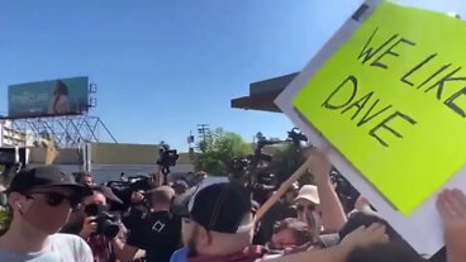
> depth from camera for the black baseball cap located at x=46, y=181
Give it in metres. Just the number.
2.760
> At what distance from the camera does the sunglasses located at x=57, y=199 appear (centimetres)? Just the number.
279.3
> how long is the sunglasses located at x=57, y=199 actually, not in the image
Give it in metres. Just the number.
0.146
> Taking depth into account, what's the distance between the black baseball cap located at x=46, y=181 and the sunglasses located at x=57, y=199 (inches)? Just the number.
2.5
